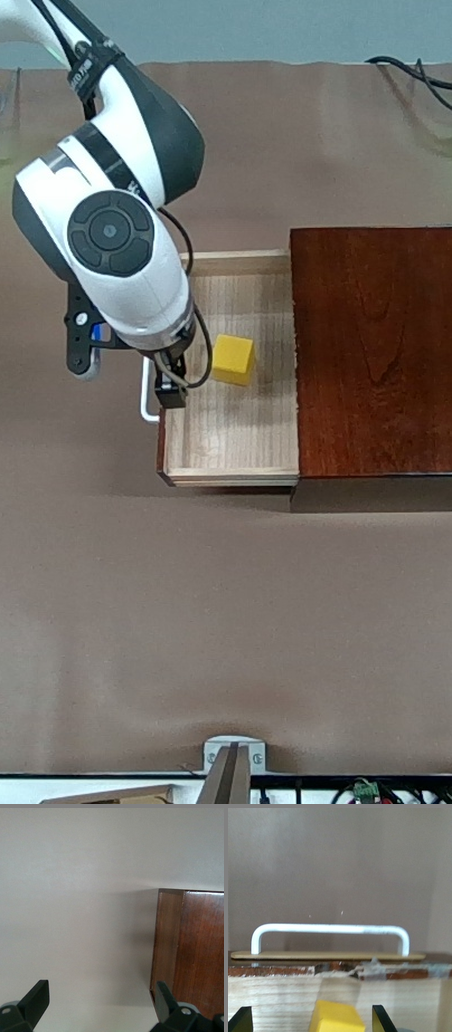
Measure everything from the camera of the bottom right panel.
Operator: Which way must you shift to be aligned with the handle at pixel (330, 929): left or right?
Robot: Right.
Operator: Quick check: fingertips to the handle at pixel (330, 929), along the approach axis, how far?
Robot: About 1.9 inches.
